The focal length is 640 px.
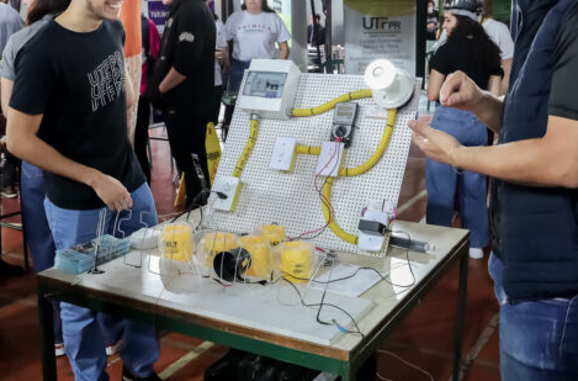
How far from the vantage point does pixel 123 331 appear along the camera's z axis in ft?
8.85

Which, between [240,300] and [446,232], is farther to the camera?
[446,232]

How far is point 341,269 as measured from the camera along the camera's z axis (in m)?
1.75

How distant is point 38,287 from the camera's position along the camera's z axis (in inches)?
68.5

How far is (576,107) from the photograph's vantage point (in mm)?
1132

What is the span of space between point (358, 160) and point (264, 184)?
1.05 ft

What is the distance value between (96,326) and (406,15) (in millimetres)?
4925

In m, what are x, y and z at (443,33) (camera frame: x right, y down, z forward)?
(0.94, -0.96, 3.85)

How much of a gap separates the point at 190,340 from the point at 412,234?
54.9 inches

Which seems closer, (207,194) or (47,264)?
(207,194)

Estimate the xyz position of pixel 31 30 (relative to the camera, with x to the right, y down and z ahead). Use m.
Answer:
(-0.96, -0.59, 2.32)

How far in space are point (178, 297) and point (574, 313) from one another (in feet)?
2.87

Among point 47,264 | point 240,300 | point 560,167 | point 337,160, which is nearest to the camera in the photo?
point 560,167

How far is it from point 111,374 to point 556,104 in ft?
7.06

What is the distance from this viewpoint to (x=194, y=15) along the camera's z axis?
399cm

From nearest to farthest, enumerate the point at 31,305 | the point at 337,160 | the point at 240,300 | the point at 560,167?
the point at 560,167, the point at 240,300, the point at 337,160, the point at 31,305

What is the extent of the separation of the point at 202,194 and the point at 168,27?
231 centimetres

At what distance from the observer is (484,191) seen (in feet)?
12.4

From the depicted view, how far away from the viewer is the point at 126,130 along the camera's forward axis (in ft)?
7.21

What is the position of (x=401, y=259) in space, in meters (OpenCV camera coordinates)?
(0.32, 0.19, 1.84)

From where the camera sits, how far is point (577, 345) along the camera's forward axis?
1.34m

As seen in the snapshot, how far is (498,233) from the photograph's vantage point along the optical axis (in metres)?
1.40

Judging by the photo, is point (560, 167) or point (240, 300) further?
point (240, 300)
